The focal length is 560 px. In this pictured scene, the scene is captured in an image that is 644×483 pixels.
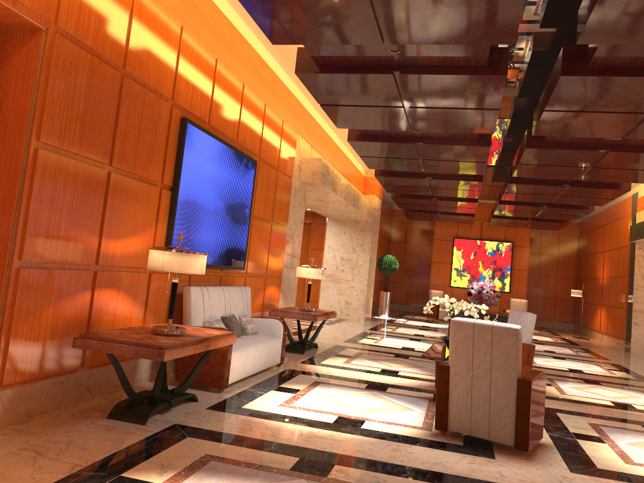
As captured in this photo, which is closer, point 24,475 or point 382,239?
point 24,475

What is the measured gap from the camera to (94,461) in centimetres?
321

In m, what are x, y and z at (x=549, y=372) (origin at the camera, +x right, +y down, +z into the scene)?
(3.58, 2.42, 8.78)

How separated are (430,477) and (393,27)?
3.40 m

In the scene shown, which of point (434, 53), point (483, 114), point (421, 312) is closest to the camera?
point (434, 53)

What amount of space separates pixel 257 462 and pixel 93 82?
295cm

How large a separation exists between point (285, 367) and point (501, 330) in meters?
3.33

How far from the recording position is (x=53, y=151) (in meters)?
3.86

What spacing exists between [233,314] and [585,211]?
10292 mm

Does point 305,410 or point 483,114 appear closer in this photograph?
point 305,410

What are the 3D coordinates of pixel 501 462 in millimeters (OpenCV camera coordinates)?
(1278, 1732, 3966)

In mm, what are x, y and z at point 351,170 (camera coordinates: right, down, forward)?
(724, -1215, 13795)

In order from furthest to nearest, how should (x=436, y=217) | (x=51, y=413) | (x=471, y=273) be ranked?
(x=471, y=273)
(x=436, y=217)
(x=51, y=413)

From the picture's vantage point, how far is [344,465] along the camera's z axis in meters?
3.57

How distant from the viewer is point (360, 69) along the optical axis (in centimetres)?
577

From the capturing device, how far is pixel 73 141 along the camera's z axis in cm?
402

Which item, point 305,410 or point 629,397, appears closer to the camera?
point 305,410

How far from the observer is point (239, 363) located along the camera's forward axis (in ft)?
18.0

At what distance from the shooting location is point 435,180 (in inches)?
444

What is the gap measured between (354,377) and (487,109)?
3539 millimetres

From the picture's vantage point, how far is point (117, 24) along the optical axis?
4.41 metres

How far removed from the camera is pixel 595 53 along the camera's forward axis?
4.93 meters

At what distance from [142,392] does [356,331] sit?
26.6 ft
